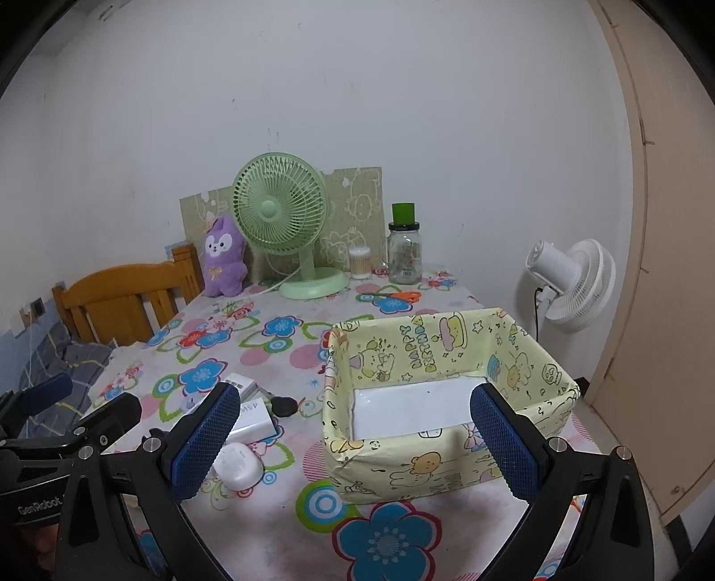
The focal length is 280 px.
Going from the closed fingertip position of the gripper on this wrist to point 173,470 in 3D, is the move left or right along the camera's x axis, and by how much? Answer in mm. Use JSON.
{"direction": "left", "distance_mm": 53}

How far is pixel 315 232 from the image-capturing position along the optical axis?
53.1cm

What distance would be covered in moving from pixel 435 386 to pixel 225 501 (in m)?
0.260

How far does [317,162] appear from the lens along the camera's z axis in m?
0.647

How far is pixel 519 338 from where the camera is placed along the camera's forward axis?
239mm

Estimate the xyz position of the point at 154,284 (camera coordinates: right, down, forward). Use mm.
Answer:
(-656, -72, 723)

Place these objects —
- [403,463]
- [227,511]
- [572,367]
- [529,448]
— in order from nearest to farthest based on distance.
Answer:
[529,448]
[403,463]
[227,511]
[572,367]

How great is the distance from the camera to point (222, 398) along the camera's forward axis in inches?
3.62

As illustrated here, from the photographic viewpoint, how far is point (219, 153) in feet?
2.021

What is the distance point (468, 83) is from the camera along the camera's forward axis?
53.8 cm

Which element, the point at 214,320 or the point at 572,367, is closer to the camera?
the point at 214,320

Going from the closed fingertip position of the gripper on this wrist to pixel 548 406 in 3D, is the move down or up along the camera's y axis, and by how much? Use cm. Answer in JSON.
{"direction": "down", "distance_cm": 3.6}

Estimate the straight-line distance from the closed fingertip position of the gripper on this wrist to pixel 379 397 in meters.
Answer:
0.185

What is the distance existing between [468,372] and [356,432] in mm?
156

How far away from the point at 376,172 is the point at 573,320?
25.82 inches

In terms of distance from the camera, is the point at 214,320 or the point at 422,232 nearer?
the point at 214,320

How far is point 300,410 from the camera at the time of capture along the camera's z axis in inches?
12.06

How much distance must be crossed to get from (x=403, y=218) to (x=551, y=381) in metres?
0.478

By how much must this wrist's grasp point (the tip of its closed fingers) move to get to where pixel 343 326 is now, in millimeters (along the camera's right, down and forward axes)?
(-13, -15, 152)

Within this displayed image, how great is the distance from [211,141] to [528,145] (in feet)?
3.067

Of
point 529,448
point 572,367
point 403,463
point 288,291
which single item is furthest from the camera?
point 572,367

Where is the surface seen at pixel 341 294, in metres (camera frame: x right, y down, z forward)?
(-0.032, -0.026, 0.620)

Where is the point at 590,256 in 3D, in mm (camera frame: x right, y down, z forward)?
(642, -136, 541)

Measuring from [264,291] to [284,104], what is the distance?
50.9cm

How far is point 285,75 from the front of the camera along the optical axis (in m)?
0.530

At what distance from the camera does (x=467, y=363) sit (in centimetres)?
30.6

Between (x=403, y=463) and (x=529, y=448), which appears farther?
(x=403, y=463)
